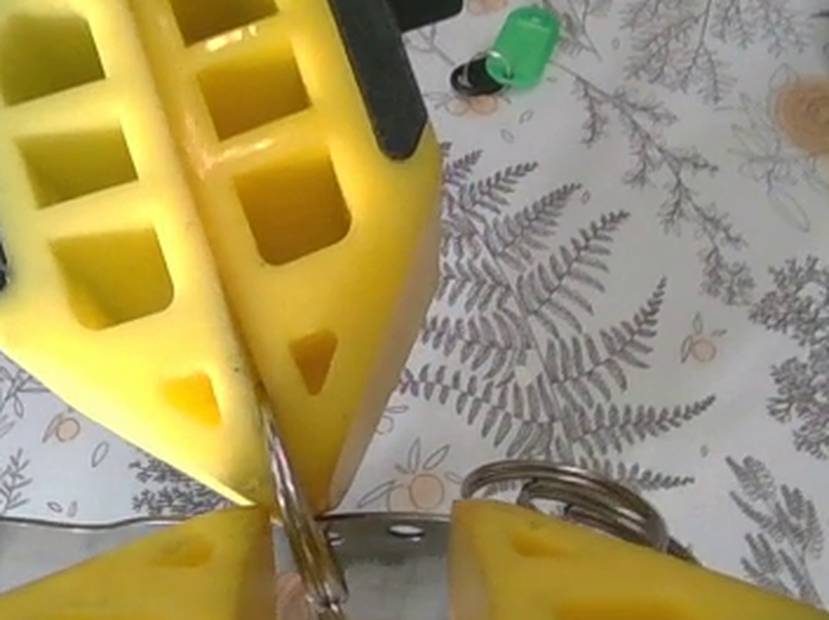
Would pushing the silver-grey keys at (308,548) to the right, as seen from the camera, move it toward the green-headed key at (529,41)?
yes
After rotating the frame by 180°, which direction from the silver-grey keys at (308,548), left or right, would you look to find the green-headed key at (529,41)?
left
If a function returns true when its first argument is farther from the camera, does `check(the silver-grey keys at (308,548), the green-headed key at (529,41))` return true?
no
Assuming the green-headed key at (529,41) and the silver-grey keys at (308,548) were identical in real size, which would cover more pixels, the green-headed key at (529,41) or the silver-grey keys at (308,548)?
the silver-grey keys
